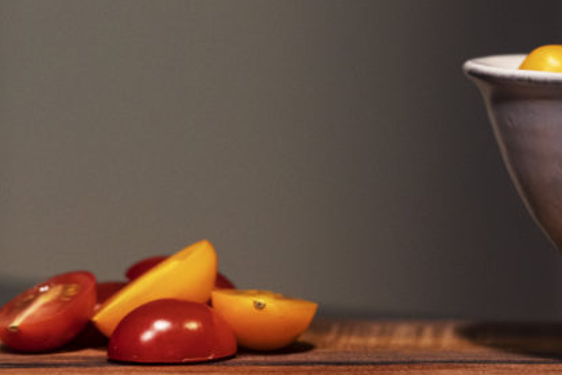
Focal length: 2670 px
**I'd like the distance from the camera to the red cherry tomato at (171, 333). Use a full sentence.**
The camera is separated from the red cherry tomato at (171, 333) by 63.3 cm.

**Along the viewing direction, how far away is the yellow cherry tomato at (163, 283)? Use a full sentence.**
The distance between the camera and the yellow cherry tomato at (163, 283) comes out to 65.5 cm.

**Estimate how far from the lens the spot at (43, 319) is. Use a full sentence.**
The camera is separated from the spot at (43, 319) by 64.8 cm.

